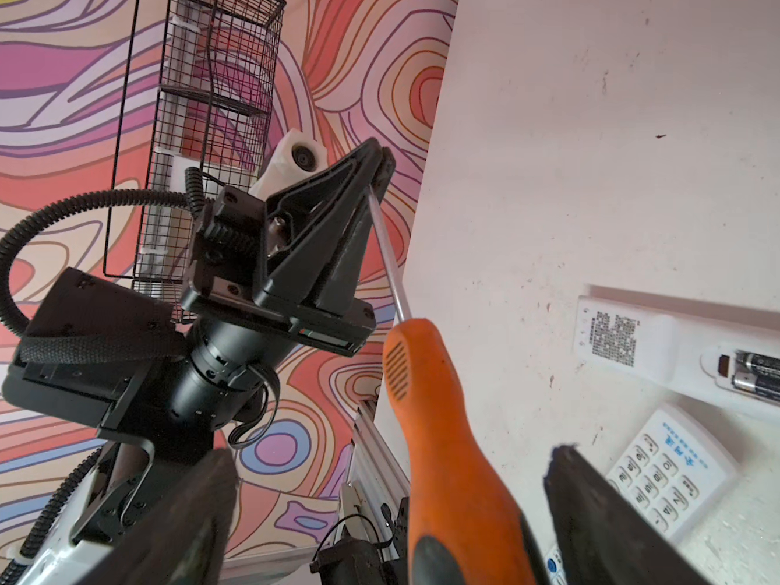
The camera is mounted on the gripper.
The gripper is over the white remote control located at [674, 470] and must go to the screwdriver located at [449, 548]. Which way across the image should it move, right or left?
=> left
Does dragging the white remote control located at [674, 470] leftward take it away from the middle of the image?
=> no
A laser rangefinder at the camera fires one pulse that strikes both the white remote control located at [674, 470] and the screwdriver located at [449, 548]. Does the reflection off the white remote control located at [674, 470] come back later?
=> yes
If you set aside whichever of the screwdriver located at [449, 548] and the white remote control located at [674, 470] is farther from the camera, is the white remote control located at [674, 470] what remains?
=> no
